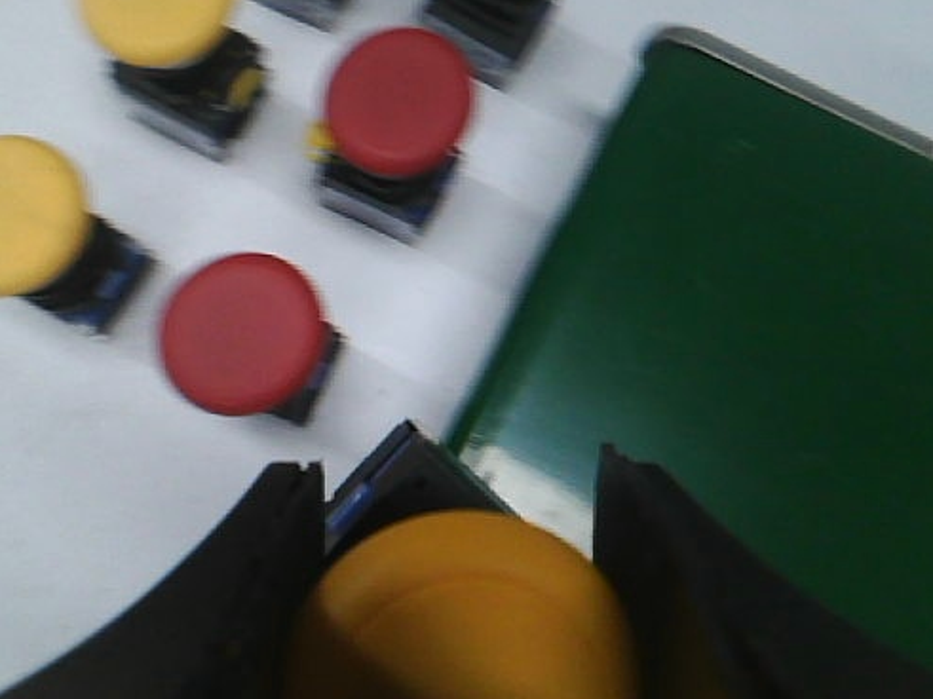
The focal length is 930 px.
1. How wide does the hand have to open to take the red button @ (398, 116)? Roughly is fine.
0.03 m
2. What's the length of the vector from the yellow button @ (4, 221) to the red button @ (398, 116)? Roughly is fine.
0.09 m
